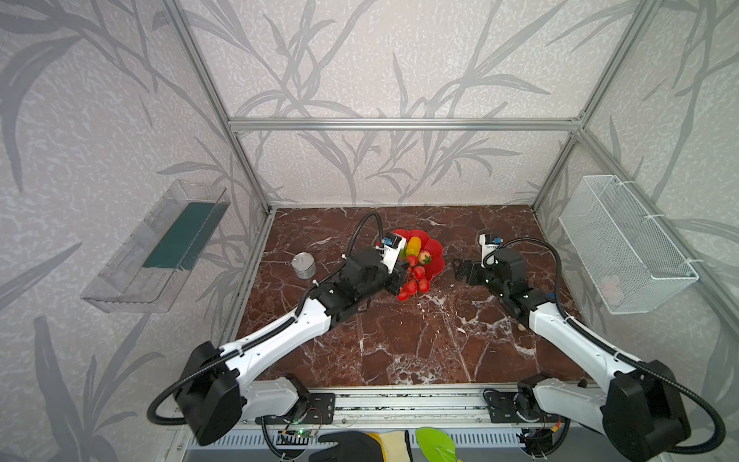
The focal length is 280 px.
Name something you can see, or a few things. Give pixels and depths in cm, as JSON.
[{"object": "silver tin can", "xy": [303, 263], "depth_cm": 98.8}]
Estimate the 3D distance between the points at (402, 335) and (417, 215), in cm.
51.8
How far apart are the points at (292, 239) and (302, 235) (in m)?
0.04
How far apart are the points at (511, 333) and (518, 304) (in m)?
0.33
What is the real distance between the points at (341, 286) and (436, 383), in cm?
43.6
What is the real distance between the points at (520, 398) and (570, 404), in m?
0.15
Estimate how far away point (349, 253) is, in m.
0.57
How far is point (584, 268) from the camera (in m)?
0.81
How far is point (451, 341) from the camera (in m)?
0.88
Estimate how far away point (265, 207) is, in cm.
123.6
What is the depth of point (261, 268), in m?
1.04
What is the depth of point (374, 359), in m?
0.84
